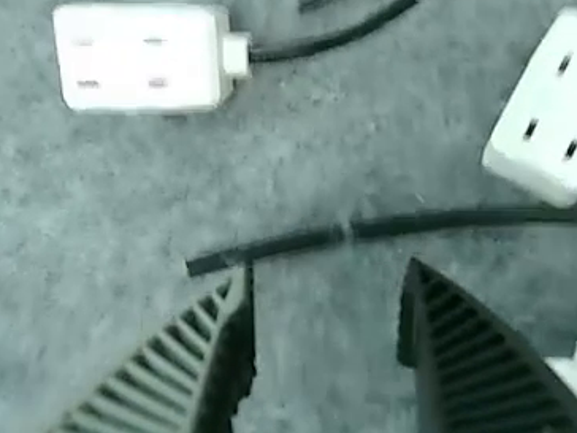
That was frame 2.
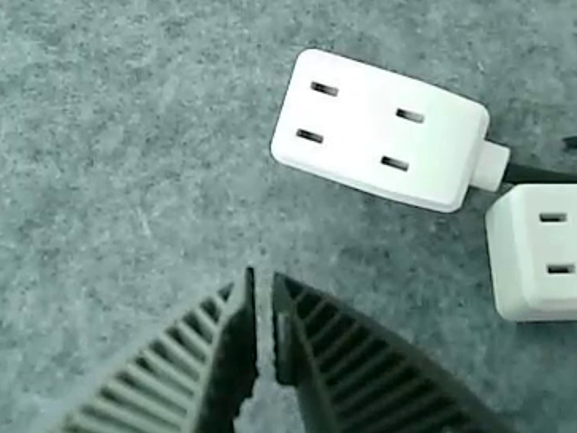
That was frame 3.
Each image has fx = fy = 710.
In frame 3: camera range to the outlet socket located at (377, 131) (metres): 0.171
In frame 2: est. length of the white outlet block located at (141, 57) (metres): 0.057
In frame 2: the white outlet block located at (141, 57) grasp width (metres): 0.032
